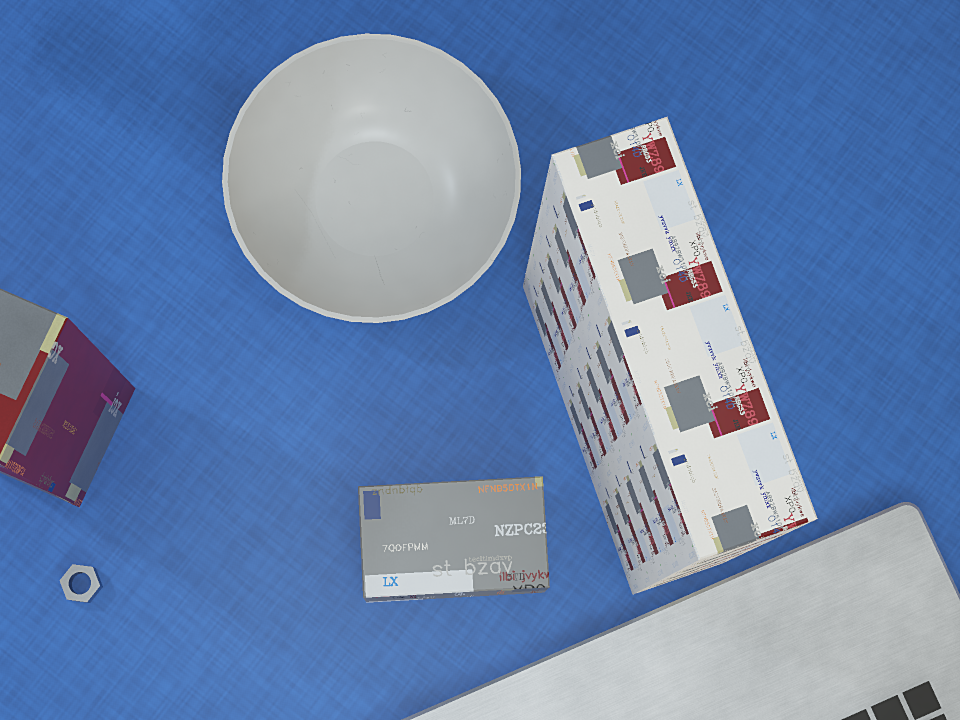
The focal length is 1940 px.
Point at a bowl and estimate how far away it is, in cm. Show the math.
Location: (371, 178)
Edge pixels: (222, 178), (520, 178)
Apparent size = 520 - 222 = 298 px
Actual size ~ 16.2 cm
Distance from the camera = focal length * actual size / apparent size = 1940 * 16.2 / 298 = 105.5 cm
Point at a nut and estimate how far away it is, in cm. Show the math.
Location: (70, 577)
Edge pixels: (60, 581), (102, 586)
Apparent size = sqrt((102 - 60)**2 + (586 - 581)**2) = 42 px
Actual size ~ 2.3 cm
Distance from the camera = focal length * actual size / apparent size = 1940 * 2.3 / 42 = 106.2 cm
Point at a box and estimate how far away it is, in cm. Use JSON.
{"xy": [657, 361], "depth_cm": 81.8}
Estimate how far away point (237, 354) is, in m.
1.089
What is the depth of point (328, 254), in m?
1.095
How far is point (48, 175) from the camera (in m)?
1.104
